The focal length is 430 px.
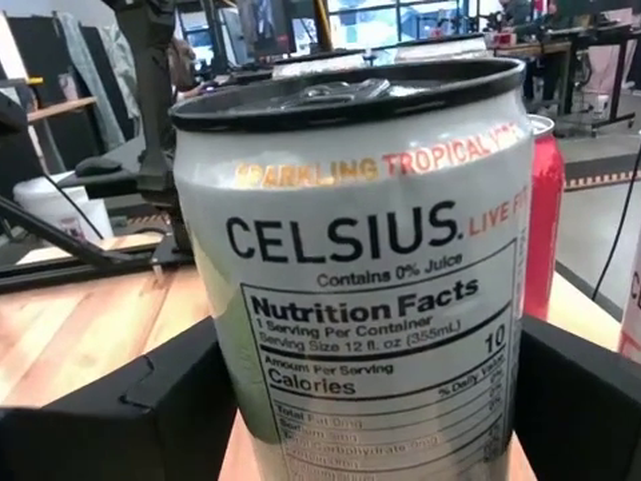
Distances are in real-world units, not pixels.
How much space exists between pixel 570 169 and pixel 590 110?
4.280ft

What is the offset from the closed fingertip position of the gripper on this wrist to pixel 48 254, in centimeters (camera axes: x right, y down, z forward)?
(-53.2, 0.8, 72.2)

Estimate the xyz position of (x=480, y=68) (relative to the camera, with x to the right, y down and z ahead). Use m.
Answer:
(0.029, -0.031, 0.078)

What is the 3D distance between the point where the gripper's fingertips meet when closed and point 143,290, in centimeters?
62.3

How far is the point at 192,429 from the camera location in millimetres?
71

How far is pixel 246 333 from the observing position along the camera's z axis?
0.07 meters

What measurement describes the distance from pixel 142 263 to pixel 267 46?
0.66m

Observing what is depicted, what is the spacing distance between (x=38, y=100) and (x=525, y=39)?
13.007 ft

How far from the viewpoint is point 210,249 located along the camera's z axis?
6.5 cm

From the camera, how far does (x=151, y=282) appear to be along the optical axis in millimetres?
681

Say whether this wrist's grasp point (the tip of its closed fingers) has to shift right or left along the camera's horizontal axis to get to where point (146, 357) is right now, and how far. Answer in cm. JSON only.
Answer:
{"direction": "left", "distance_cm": 4.2}

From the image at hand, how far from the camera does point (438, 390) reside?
67mm

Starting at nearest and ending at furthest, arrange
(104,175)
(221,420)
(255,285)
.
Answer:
(255,285) < (221,420) < (104,175)

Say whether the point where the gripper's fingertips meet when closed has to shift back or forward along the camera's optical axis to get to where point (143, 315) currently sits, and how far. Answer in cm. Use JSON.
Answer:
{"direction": "forward", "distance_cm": 48.4}

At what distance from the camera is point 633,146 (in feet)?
11.63

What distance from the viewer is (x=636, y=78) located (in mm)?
3988

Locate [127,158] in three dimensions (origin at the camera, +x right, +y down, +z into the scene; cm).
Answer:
(-54.4, -23.2, 122.8)

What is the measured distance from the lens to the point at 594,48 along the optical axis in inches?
151.16

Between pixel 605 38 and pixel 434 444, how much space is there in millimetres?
4645

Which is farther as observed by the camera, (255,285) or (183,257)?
(183,257)

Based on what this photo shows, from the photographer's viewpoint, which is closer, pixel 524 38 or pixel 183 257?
pixel 183 257

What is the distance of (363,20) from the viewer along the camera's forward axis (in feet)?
13.45

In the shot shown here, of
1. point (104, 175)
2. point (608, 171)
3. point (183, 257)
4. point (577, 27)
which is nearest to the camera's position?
point (183, 257)

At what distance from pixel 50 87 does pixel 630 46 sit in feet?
15.56

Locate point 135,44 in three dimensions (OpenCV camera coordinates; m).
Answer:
(-0.264, -0.279, 0.619)

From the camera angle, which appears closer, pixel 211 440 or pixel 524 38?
pixel 211 440

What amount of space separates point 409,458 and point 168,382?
0.135ft
